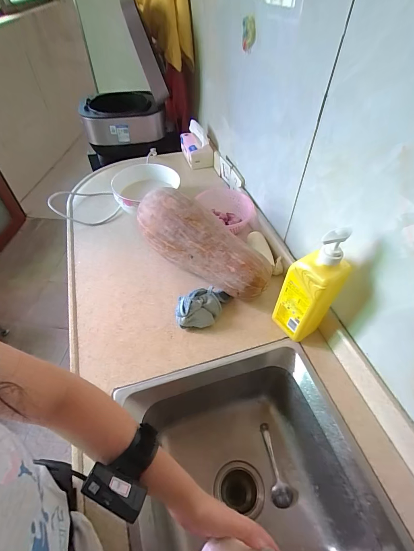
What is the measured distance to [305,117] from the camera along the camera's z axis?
0.992 m

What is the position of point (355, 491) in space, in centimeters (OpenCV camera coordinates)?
(24.8, 36.0, 48.7)

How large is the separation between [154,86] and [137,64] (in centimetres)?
8.3

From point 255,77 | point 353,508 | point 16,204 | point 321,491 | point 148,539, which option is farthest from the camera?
point 16,204

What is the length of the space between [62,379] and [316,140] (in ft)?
1.914

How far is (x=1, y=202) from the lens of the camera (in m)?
1.908

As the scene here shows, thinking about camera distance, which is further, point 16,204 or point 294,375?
point 16,204

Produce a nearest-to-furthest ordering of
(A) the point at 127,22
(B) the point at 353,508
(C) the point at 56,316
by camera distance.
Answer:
1. (B) the point at 353,508
2. (A) the point at 127,22
3. (C) the point at 56,316

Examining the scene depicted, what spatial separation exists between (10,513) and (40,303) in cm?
177.7

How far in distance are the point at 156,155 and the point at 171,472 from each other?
1.028 metres

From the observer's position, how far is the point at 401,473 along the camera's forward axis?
0.479 m

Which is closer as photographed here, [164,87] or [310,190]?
[310,190]

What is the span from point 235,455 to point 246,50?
3.071ft

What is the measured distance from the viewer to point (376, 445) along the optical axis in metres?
0.511

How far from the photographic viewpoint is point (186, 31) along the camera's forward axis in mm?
1028

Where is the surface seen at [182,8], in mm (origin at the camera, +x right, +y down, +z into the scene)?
(-84, -905, 988)

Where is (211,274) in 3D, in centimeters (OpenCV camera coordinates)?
(1.0, -0.1, 66.2)

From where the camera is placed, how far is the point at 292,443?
26.77 inches

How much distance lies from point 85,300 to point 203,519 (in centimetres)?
51.0

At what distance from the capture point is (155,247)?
28.06 inches

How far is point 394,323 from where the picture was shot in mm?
517

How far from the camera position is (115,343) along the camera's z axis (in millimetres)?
631
